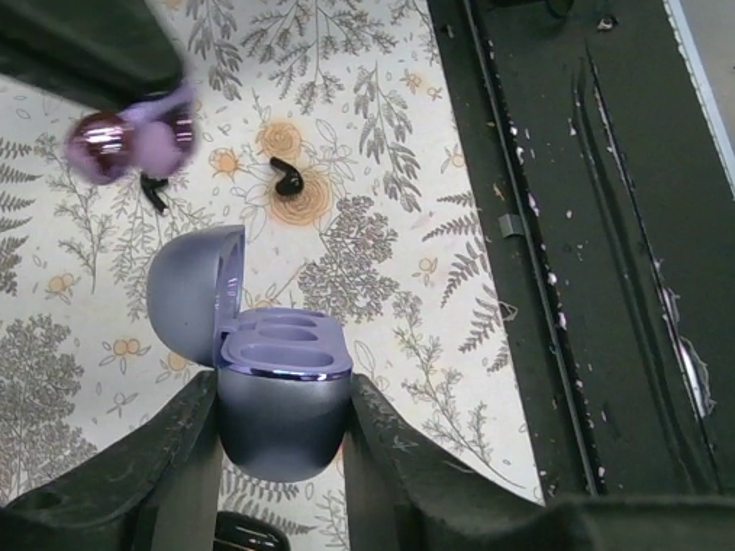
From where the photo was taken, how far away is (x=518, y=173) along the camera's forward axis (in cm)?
41.2

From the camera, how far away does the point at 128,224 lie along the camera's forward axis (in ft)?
1.281

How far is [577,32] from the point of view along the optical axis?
0.439 metres

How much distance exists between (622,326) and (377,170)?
0.573 feet

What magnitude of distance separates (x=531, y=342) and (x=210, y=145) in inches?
9.36

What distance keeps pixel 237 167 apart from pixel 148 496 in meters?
0.351

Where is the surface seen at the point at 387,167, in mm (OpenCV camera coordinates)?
(12, -69, 409)

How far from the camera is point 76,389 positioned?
0.357 metres

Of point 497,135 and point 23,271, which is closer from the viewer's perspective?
point 23,271

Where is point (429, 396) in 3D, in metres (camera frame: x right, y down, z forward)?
(0.035, 0.071, 0.367)

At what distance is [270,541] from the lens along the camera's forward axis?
1.058ft

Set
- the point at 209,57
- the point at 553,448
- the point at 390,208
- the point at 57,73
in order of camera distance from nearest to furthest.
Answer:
the point at 57,73 → the point at 553,448 → the point at 390,208 → the point at 209,57

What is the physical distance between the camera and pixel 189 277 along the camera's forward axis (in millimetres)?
116

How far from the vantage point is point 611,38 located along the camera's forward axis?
438 mm

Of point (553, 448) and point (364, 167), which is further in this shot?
point (364, 167)

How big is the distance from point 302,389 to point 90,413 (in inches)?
11.45

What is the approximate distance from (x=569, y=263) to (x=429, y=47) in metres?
0.172

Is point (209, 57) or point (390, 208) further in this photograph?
point (209, 57)

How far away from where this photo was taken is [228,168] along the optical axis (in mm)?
404

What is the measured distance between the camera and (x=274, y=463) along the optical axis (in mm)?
119

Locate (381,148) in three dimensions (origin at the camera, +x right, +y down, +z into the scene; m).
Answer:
(0.008, -0.082, 0.412)

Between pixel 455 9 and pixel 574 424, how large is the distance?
28.6 centimetres

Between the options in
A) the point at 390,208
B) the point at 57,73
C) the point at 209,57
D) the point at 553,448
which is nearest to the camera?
the point at 57,73
